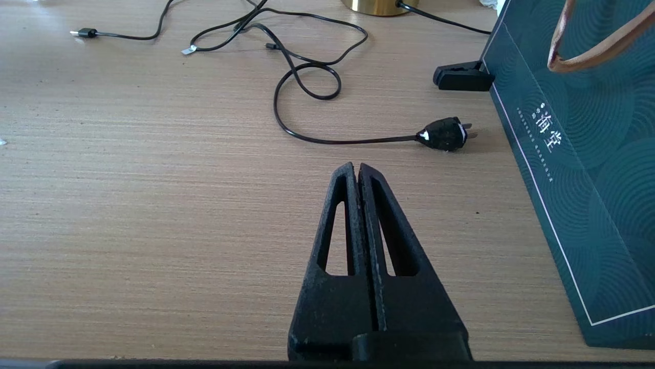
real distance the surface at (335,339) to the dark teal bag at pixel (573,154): 11.0 inches.
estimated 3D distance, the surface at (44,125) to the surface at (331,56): 13.2 inches.
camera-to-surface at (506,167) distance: 13.4 inches.
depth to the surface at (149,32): 17.7 inches.
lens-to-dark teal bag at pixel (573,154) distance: 10.3 inches.
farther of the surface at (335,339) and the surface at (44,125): The surface at (44,125).
